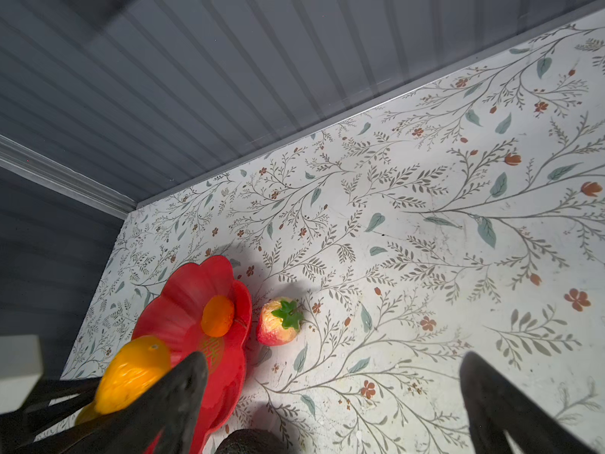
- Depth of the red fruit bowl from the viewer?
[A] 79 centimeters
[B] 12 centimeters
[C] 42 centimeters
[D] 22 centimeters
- C
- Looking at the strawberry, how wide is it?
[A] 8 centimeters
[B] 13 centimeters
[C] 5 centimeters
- C
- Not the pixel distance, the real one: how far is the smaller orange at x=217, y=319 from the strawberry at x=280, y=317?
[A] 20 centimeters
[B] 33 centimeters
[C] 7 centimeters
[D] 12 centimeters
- D
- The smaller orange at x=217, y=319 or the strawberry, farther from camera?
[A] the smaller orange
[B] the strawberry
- A
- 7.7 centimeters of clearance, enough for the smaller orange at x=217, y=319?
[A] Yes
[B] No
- A
